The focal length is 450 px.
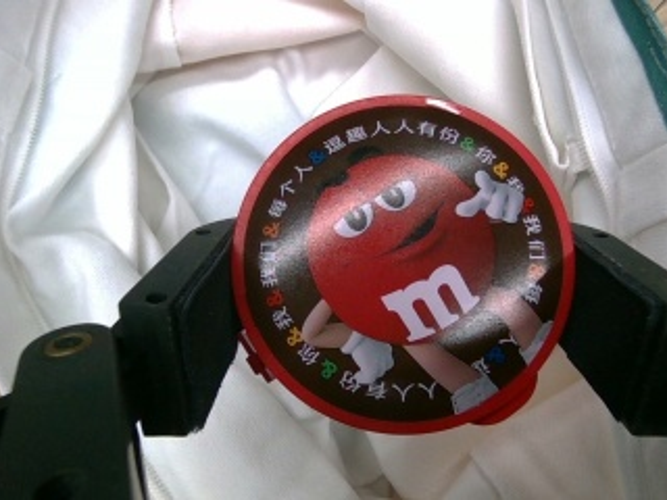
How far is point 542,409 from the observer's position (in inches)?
6.20

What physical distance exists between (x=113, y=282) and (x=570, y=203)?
170mm

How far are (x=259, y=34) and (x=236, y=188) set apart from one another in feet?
0.242

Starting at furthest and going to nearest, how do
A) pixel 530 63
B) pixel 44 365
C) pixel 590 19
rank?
pixel 530 63 → pixel 590 19 → pixel 44 365

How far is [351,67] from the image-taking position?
9.00 inches

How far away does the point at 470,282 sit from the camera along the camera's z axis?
0.075 metres

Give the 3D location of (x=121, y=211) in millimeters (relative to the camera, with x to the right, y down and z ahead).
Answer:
(-83, -15, 185)

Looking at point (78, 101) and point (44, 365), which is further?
point (78, 101)

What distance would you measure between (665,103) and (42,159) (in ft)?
0.689

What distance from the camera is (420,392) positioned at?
0.075m

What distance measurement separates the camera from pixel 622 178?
13.6 centimetres

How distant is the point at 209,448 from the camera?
0.485 feet

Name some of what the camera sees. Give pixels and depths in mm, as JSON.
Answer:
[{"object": "round red tin", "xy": [403, 259], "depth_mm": 76}, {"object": "bag", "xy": [113, 146], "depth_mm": 187}]

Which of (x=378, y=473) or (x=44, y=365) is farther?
(x=378, y=473)

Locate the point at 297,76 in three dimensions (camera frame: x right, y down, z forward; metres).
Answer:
(-0.018, -0.088, 0.230)

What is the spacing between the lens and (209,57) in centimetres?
22.1

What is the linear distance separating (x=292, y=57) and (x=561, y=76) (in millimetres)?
130

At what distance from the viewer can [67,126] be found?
7.05 inches
